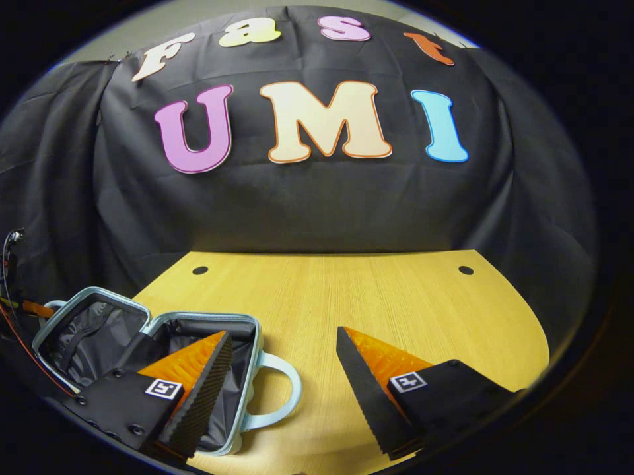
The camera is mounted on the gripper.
- Which of the two, the spot at (415, 301) or the spot at (453, 223), is further from the camera?
- the spot at (453, 223)
- I want to know how far the spot at (230, 221) is from the camera.
- around 0.642 meters
- Camera-to-spot at (134, 171) range?
- around 0.531 meters
- How far from the camera would you say the spot at (160, 224) is?
- around 0.630 meters
- How long would a straight line from the spot at (453, 223) to the spot at (361, 194) be?
- around 0.377 meters
- Give me the depth of the spot at (361, 194).
- around 0.616 meters
